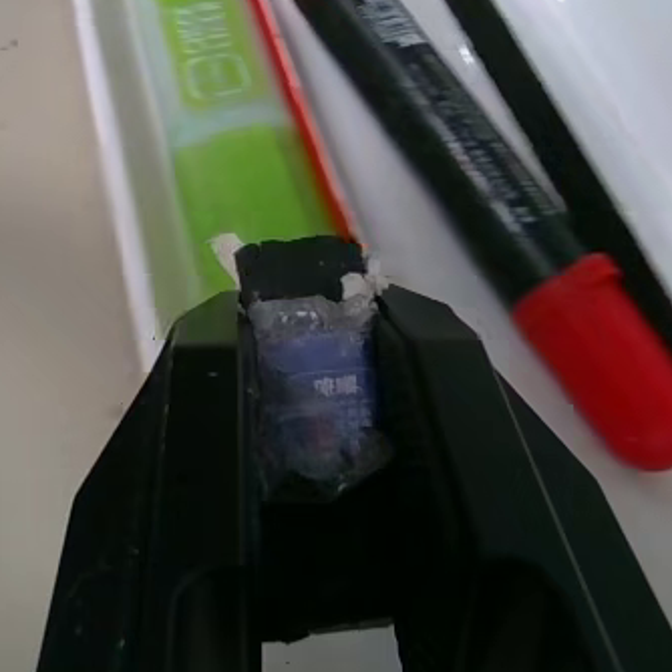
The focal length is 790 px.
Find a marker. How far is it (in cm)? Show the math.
Position in the image: (570, 308)
Edge pixels: (459, 230), (534, 179)
Apparent span = sqrt((534 - 459)^2 + (230 - 179)^2) = 91 px
Physical span ≈ 1.5 cm
Distance from the camera = focal length * physical span / apparent span = 790 * 1.5 / 91 = 13.0 cm
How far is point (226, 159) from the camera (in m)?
0.148
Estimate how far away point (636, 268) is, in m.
0.130
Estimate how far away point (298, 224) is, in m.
0.140
